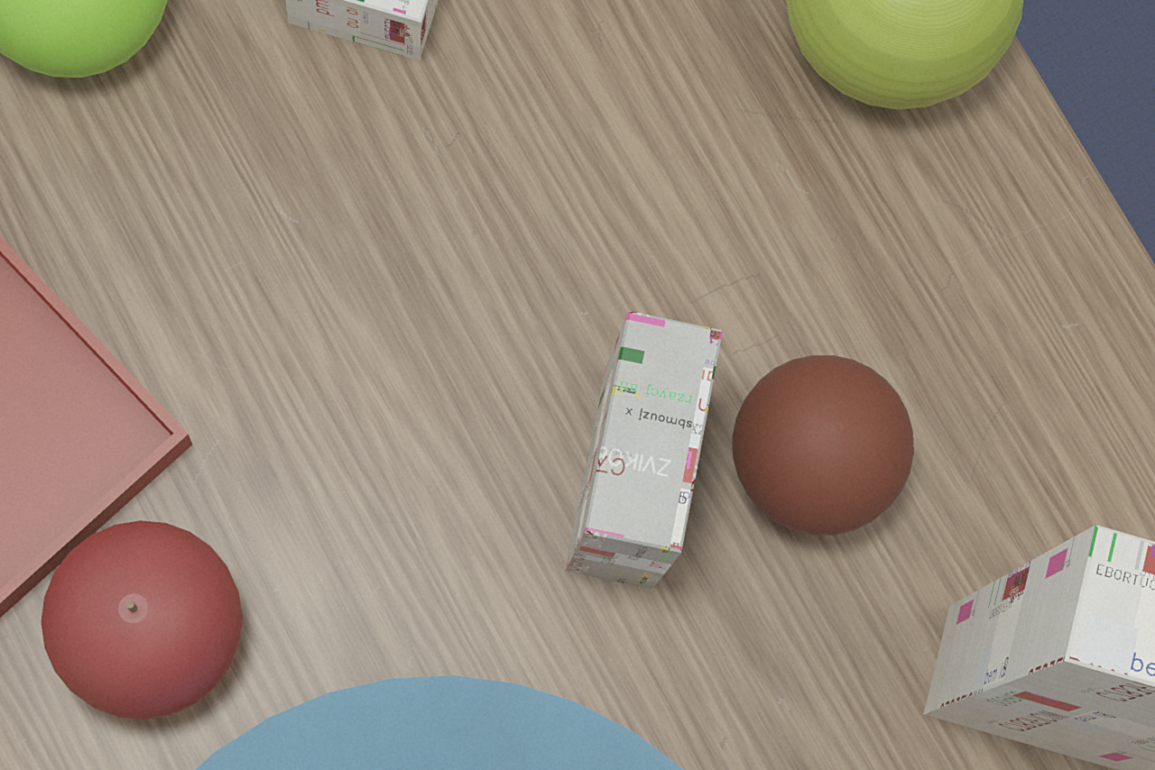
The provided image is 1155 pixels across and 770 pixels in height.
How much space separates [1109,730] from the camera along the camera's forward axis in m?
0.696

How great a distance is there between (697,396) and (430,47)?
0.575 ft

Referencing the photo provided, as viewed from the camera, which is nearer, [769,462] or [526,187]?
[769,462]

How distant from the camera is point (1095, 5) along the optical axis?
1798mm

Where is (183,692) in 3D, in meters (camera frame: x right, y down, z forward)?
(-0.116, 0.091, 0.712)

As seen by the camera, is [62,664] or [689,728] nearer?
[62,664]

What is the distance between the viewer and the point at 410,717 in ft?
2.423

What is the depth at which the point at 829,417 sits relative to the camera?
0.728m

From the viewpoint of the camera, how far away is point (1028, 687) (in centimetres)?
66.1

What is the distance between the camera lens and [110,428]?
2.510ft

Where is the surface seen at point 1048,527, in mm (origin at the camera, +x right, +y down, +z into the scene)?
(153, 47, 784)

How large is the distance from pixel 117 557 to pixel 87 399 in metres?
0.077

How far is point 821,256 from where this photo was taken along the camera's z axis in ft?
2.619

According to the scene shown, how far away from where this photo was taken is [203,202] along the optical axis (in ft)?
2.580

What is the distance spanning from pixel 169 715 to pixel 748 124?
10.69 inches

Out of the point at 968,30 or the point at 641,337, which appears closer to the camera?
the point at 641,337

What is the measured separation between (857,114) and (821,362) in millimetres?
109

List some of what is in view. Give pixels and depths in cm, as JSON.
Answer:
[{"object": "box", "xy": [644, 451], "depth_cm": 69.8}]
